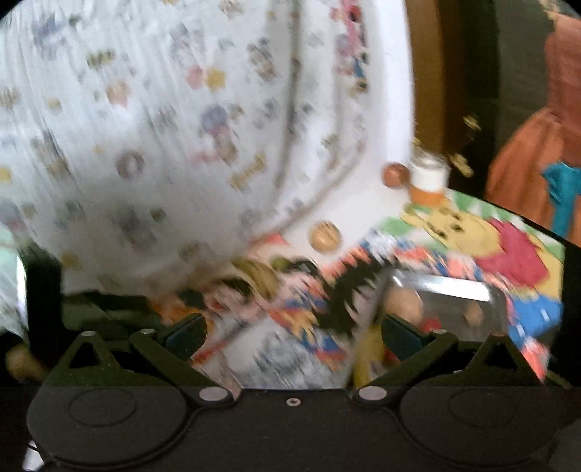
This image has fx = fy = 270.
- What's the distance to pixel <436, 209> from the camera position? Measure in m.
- Depth: 0.533 m.
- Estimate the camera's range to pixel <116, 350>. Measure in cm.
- Approximately 7.0 cm.
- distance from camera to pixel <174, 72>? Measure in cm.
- Roughly 25.4 cm from the viewpoint.
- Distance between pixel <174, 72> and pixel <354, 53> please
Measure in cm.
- Roughly 37.4 cm.
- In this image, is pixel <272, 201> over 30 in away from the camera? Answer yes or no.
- no
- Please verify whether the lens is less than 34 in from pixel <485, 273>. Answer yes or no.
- yes
